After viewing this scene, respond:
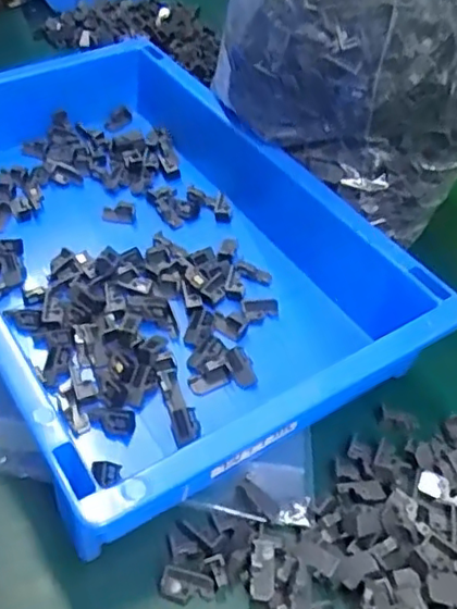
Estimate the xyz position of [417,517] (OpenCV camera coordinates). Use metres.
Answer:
(0.085, 0.097, 0.316)

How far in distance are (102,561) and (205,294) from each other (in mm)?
151

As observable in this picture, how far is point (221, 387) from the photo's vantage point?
342 mm

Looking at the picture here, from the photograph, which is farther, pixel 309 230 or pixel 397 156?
pixel 309 230

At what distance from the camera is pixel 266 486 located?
1.032ft

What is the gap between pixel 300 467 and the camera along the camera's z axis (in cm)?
32.8

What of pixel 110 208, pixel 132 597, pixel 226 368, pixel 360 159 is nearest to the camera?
pixel 132 597

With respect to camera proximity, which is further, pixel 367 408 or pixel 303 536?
pixel 367 408

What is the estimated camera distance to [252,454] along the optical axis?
0.315 metres

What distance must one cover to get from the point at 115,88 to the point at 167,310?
19.5cm

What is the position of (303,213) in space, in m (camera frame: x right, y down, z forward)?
(0.049, -0.061, 0.442)

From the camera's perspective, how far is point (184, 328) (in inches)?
14.15

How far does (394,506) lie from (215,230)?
0.191m

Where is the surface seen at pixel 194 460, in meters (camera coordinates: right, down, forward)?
(-0.014, 0.060, 0.255)

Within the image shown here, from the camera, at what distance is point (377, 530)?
30.7 centimetres

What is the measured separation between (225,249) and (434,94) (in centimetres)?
14.3

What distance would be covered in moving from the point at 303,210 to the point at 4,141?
0.213 m

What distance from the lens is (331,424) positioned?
0.345 metres

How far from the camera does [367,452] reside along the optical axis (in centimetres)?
33.4

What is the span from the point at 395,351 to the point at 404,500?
71mm

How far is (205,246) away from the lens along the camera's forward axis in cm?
40.3

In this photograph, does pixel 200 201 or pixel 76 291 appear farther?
pixel 200 201

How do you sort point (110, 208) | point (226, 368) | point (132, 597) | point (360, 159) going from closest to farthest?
point (132, 597) → point (226, 368) → point (360, 159) → point (110, 208)
